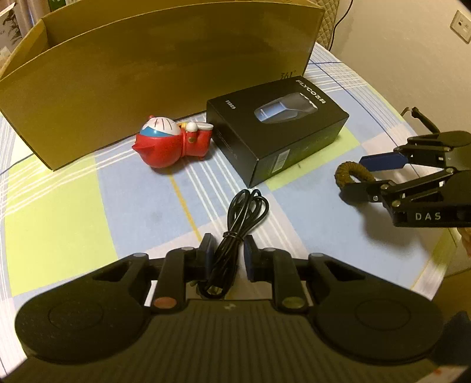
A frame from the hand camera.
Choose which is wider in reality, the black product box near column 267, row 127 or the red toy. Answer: the black product box
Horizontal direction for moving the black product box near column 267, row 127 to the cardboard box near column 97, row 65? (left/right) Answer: left
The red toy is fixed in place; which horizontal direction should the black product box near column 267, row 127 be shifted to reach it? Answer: left
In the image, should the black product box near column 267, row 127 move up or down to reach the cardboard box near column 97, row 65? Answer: up
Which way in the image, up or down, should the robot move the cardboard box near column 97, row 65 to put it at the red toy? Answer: down
